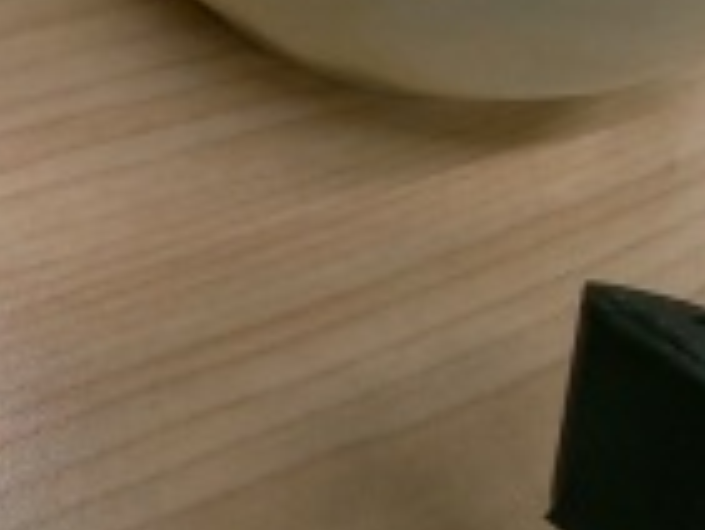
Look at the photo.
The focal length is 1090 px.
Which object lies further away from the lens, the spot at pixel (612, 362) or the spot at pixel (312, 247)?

The spot at pixel (312, 247).

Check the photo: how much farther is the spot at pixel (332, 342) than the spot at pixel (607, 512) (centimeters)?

2.8 centimeters.

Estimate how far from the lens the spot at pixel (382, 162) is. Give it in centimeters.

14.0 centimeters.

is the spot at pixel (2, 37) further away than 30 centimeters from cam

No.

